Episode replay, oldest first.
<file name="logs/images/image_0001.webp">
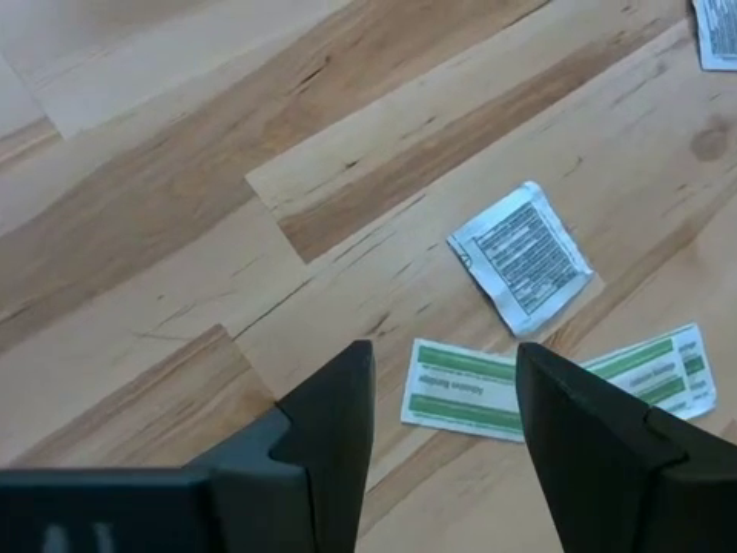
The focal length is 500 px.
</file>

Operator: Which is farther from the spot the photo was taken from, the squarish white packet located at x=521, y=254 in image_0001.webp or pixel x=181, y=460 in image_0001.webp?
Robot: the squarish white packet located at x=521, y=254 in image_0001.webp
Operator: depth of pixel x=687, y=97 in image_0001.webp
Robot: 258 mm
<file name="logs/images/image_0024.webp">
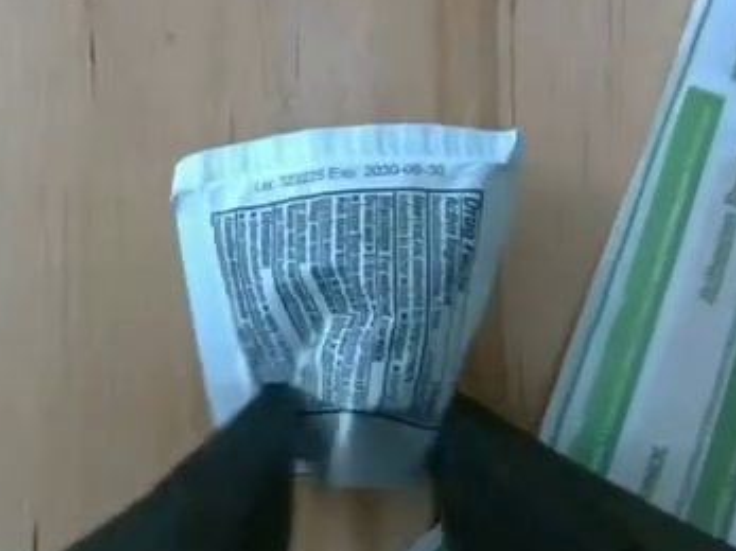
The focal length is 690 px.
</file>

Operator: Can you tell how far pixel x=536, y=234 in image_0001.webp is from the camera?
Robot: 224 mm
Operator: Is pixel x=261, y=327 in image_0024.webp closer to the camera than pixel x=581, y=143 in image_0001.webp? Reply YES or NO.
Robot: YES
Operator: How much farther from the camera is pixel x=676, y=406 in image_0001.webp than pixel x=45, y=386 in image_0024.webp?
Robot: 133 mm
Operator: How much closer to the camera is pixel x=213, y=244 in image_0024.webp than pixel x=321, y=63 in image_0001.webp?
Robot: 132 mm
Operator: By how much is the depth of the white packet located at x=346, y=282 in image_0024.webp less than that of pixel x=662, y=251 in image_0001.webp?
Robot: 158 mm
